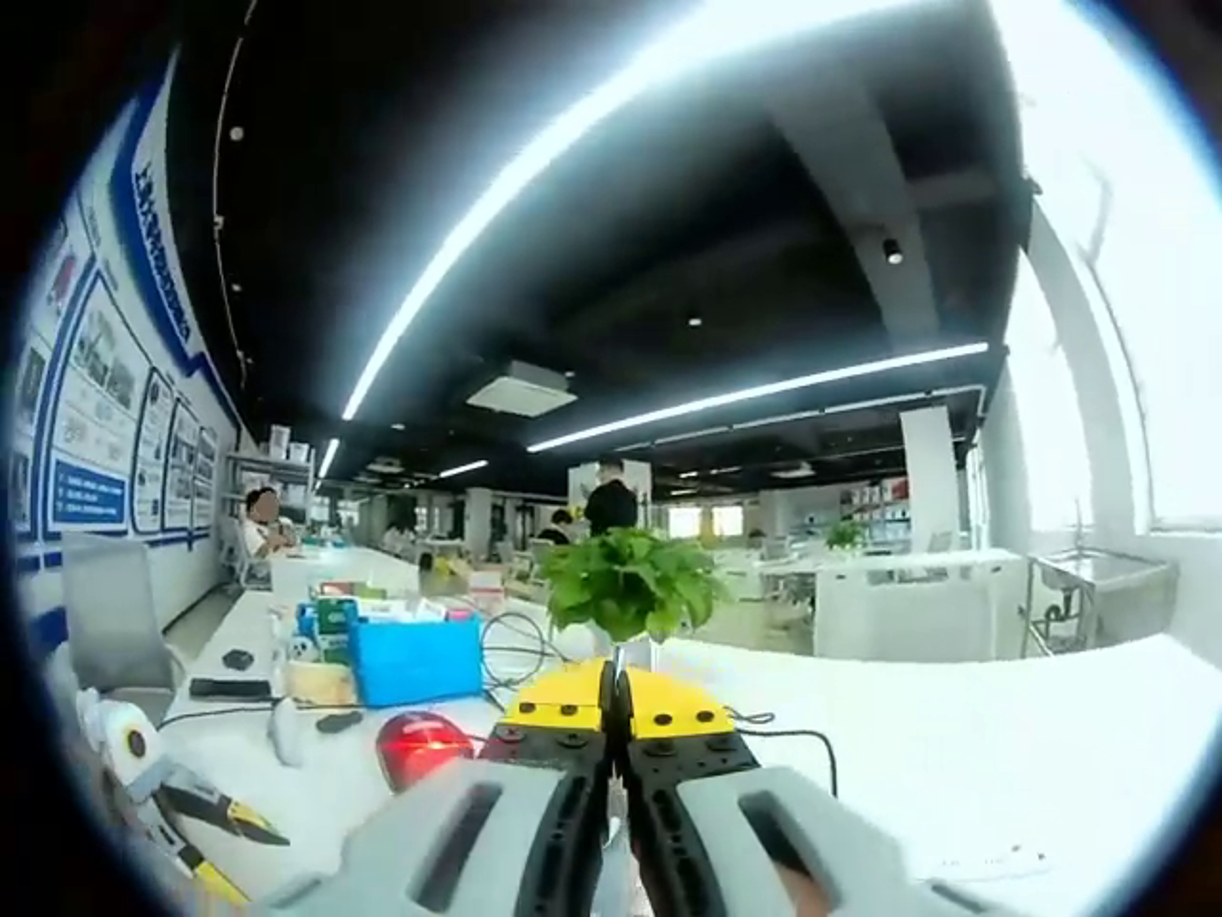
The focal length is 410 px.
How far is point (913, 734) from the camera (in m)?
0.36
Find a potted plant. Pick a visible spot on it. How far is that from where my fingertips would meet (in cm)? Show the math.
Where the fingertips would meet: pixel (667, 637), depth ≈ 12.8 cm
Potted plant: pixel (636, 583), depth ≈ 69.4 cm
Forward = object depth - fingertip depth = 69.4 - 12.8 = 56.6 cm
Right of the fingertips ≈ -0.7 cm
Down from the fingertips ≈ 14.0 cm
Total distance = √(forward² + right² + down²) = √(56.6² + (-0.7)² + 14.0²) = 58.3 cm
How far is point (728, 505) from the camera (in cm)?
510.7
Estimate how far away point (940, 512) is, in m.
3.87
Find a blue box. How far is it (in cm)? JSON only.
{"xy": [417, 660], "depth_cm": 51.9}
